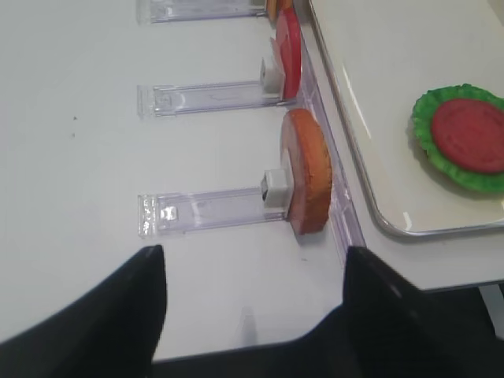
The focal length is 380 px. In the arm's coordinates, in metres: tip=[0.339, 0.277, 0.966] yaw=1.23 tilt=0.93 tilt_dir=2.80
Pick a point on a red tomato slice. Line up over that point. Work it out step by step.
Red tomato slice: pixel (468, 126)
Where the gripper would land: (252, 347)
Offset right in the image ≈ 0.201 m
Offset up in the image ≈ 0.183 m
Image right, in the arm's axes = (cos(yaw), sin(yaw)) = (cos(1.23), sin(1.23)) = (0.334, 0.942)
Image up, in the arm's axes = (-sin(yaw), cos(yaw)) = (-0.942, 0.334)
Move = offset right · image right + offset up · image up = 0.201 · (0.334, 0.942) + 0.183 · (-0.942, 0.334) = (-0.105, 0.250) m
New position = tip + move = (0.339, 0.277) + (-0.105, 0.250) = (0.234, 0.527) m
Length of the move = √((-0.105)² + 0.250²) = 0.271 m
Lined up already (within 0.02 m)? 0.271 ≥ 0.02, so no
